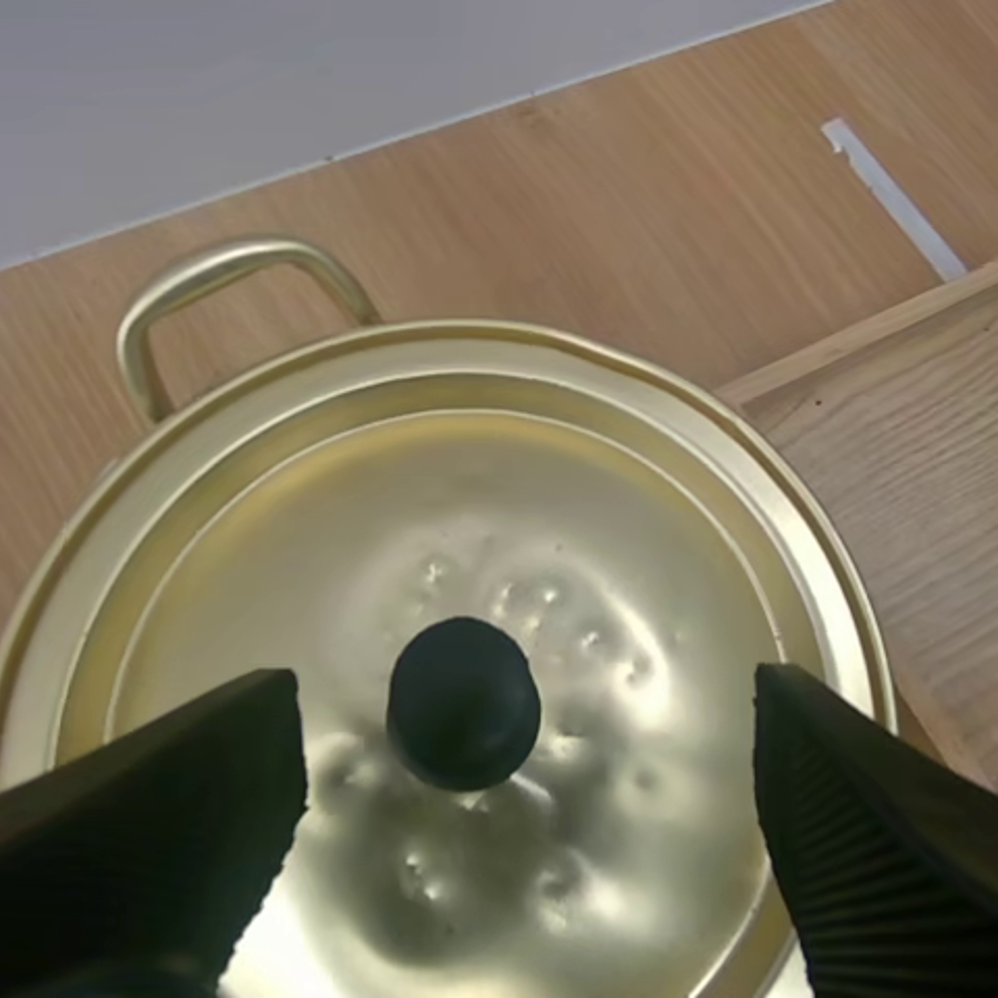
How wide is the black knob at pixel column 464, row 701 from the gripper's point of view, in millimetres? Looks like 24 millimetres.
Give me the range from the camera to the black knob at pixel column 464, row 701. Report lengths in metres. 0.129 metres from the camera.
